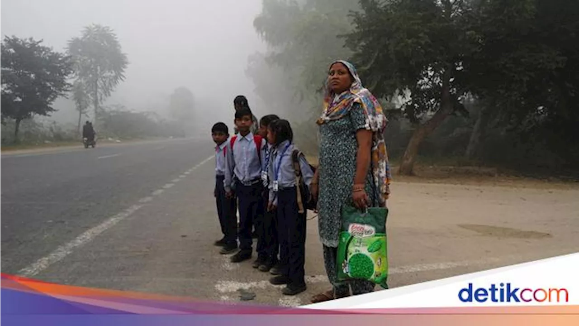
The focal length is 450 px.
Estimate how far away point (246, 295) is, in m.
3.500
